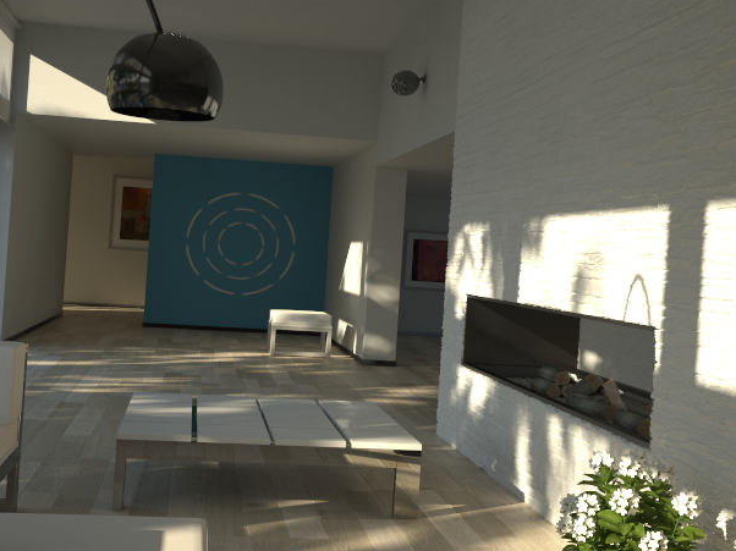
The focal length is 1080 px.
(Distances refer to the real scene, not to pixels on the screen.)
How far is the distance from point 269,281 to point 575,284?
9.73 meters

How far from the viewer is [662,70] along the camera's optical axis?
368cm

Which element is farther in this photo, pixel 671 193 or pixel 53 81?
pixel 53 81

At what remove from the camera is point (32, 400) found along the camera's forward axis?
6.99m

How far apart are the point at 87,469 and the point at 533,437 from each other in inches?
80.0

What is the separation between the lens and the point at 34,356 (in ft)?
31.3

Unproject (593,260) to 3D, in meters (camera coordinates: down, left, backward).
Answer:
(-0.06, -0.88, -4.24)

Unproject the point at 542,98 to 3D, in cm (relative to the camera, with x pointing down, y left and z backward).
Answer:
(-82, -80, -498)

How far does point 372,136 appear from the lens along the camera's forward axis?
417 inches

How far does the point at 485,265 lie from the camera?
579 cm

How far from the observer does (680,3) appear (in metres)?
3.57

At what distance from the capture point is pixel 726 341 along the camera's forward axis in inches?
124

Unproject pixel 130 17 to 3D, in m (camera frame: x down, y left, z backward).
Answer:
(-2.30, 2.12, -9.56)

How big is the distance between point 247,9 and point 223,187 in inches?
199

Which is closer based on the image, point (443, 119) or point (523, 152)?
point (523, 152)

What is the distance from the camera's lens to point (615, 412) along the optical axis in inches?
184

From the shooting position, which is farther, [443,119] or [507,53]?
[443,119]

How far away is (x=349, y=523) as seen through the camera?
4.32 m

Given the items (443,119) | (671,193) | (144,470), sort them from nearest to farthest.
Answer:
(671,193) → (144,470) → (443,119)

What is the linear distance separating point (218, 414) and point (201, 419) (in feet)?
0.58

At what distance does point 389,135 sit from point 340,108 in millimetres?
831

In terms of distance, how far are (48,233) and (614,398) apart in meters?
9.44

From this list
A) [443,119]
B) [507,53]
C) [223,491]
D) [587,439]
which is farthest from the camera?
[443,119]
